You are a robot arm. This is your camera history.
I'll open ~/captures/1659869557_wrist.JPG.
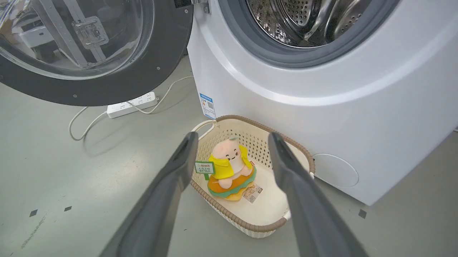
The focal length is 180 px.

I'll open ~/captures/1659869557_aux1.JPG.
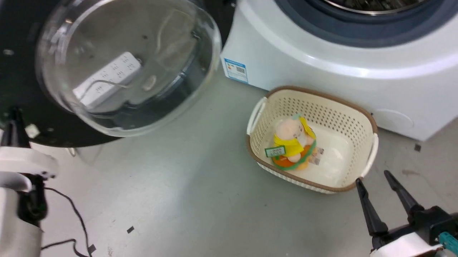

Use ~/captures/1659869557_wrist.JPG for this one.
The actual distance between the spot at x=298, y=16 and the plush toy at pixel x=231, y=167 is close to 60cm.
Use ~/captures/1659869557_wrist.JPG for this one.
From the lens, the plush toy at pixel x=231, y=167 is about 43cm away.
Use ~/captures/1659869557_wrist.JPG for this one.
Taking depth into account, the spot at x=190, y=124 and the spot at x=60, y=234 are 53cm apart.
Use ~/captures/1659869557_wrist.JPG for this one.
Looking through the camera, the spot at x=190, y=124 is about 75cm away.
